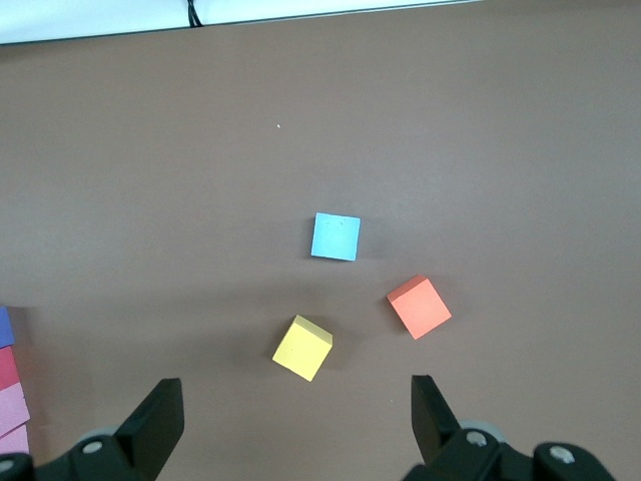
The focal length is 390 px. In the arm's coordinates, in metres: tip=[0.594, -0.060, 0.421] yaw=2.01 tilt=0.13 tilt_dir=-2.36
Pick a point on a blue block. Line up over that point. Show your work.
Blue block: pixel (335, 241)
Spot straight below the gripper: (325, 282)
Error right in the picture ≈ 0.015 m
Error up in the picture ≈ 0.063 m
Picture right, in the arm's axes = (cos(yaw), sin(yaw)) = (cos(2.01), sin(2.01)) = (-0.425, 0.905)
Picture up, in the arm's axes = (-sin(yaw), cos(yaw)) = (-0.905, -0.425)
Move = error right × picture right + error up × picture up = 0.015 × (-0.425, 0.905) + 0.063 × (-0.905, -0.425) = (-0.063, -0.013) m
New position = tip + move = (0.594, -0.060) + (-0.063, -0.013) = (0.531, -0.073) m
Length of the move = √((-0.063)² + (-0.013)²) = 0.064 m
Lined up to begin with (within 0.02 m)? 0.064 ≥ 0.02, so no
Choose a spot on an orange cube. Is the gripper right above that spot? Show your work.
Orange cube: pixel (417, 303)
Spot straight below the gripper: (325, 282)
Error right in the picture ≈ 0.128 m
Error up in the picture ≈ -0.025 m
Picture right, in the arm's axes = (cos(yaw), sin(yaw)) = (cos(2.01), sin(2.01)) = (-0.425, 0.905)
Picture up, in the arm's axes = (-sin(yaw), cos(yaw)) = (-0.905, -0.425)
Move = error right × picture right + error up × picture up = 0.128 × (-0.425, 0.905) + (-0.025) × (-0.905, -0.425) = (-0.032, 0.126) m
New position = tip + move = (0.594, -0.060) + (-0.032, 0.126) = (0.562, 0.066) m
Length of the move = √((-0.032)² + 0.126²) = 0.130 m
Lined up (within 0.02 m)? 0.130 ≥ 0.02, so no
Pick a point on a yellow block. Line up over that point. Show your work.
Yellow block: pixel (305, 345)
Spot straight below the gripper: (325, 282)
Error right in the picture ≈ -0.027 m
Error up in the picture ≈ -0.080 m
Picture right, in the arm's axes = (cos(yaw), sin(yaw)) = (cos(2.01), sin(2.01)) = (-0.425, 0.905)
Picture up, in the arm's axes = (-sin(yaw), cos(yaw)) = (-0.905, -0.425)
Move = error right × picture right + error up × picture up = -0.027 × (-0.425, 0.905) + (-0.080) × (-0.905, -0.425) = (0.084, 0.010) m
New position = tip + move = (0.594, -0.060) + (0.084, 0.010) = (0.678, -0.050) m
Length of the move = √(0.084² + 0.010²) = 0.085 m
Lined up to begin with (within 0.02 m)? 0.085 ≥ 0.02, so no
